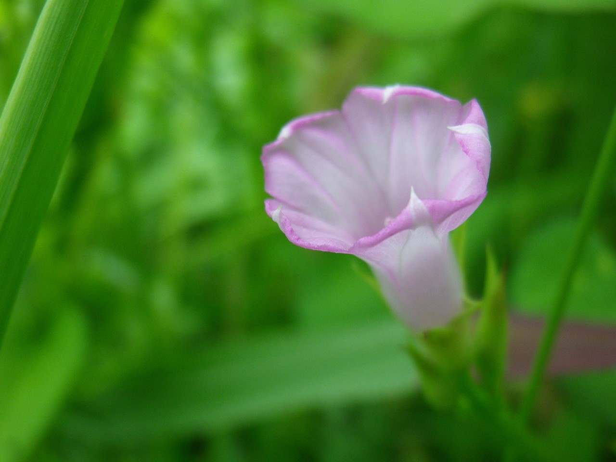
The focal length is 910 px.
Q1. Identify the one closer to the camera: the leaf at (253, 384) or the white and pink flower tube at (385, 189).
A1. the white and pink flower tube

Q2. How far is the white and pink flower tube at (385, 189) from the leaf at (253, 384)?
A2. 3.6cm

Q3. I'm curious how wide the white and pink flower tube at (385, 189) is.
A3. 1.7cm

